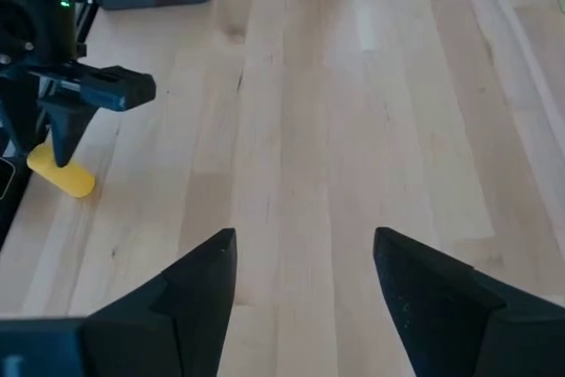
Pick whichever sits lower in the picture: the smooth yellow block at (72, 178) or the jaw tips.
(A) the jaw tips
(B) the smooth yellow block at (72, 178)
(A)
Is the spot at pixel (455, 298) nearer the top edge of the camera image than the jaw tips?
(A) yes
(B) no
(B)
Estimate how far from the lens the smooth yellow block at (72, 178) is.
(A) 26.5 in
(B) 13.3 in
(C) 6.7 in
(B)
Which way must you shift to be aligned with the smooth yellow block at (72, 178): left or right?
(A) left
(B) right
(A)
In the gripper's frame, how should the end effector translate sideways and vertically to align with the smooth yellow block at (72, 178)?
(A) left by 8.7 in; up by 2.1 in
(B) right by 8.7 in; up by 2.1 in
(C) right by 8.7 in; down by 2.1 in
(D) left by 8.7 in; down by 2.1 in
(D)
